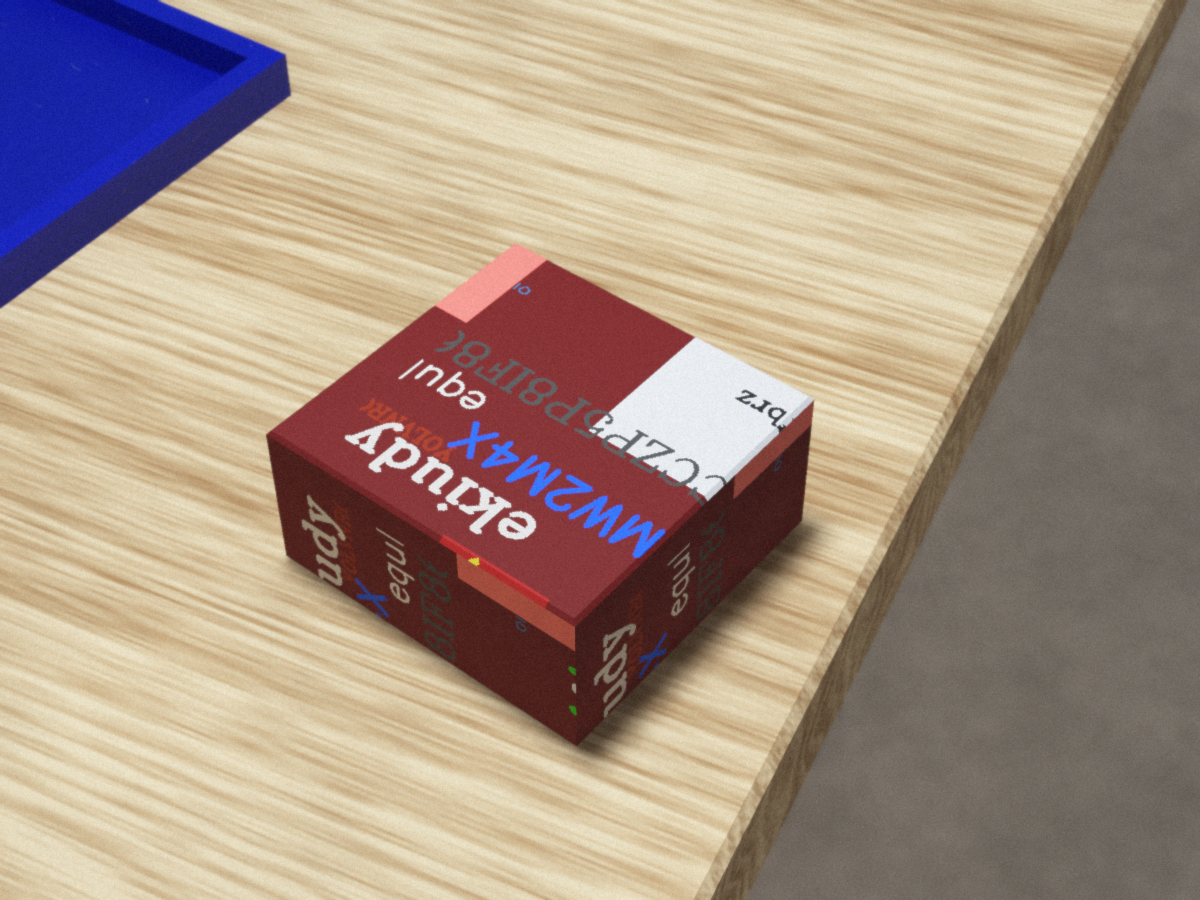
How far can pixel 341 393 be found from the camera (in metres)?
0.350

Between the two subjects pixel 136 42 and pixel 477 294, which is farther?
pixel 136 42

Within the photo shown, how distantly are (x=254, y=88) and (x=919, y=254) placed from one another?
0.509 feet

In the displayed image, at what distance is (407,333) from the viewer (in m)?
0.361

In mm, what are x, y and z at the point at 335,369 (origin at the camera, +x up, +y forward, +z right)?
(16, 403, -53)

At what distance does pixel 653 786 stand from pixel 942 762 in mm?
970

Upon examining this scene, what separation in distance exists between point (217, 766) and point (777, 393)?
115 millimetres

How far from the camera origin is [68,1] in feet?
1.601

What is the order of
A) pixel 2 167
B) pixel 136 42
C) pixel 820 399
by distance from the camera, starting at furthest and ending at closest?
pixel 136 42, pixel 2 167, pixel 820 399

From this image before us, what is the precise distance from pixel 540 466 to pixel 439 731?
0.048 m

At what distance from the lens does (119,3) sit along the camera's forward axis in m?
0.476

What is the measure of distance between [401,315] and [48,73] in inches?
4.76

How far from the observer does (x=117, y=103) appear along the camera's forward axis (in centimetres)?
46.2

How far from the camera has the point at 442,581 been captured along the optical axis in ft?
1.093

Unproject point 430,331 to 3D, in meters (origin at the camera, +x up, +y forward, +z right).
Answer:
(0.021, 0.361, -0.031)

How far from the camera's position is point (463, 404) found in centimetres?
34.8

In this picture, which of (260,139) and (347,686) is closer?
(347,686)

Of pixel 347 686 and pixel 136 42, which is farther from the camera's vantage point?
pixel 136 42

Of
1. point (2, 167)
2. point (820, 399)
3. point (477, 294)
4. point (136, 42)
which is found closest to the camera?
point (477, 294)

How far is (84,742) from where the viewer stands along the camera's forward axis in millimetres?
338

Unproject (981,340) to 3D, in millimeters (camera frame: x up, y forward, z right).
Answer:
(22, 409, 78)

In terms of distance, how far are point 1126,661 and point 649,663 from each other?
1.043 metres

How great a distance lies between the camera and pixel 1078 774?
4.139 ft
